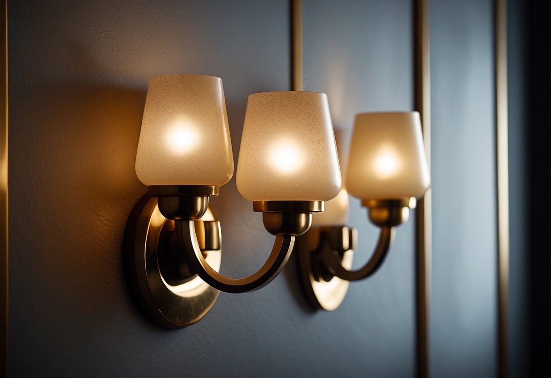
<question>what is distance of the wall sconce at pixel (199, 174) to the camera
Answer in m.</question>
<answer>0.84 metres</answer>
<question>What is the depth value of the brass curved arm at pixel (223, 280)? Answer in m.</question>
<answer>0.88 metres</answer>
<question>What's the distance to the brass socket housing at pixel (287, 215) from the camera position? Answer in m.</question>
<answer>0.88 metres</answer>
